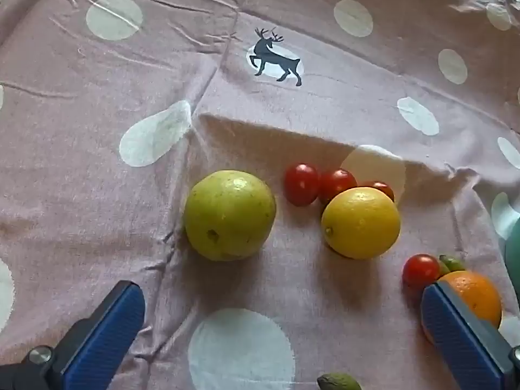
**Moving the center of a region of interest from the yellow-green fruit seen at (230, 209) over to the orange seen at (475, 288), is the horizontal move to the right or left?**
right

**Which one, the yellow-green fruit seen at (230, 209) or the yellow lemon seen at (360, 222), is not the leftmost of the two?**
the yellow lemon

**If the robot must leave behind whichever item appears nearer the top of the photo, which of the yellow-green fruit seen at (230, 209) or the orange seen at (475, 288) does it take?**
the orange

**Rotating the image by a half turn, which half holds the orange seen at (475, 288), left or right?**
left

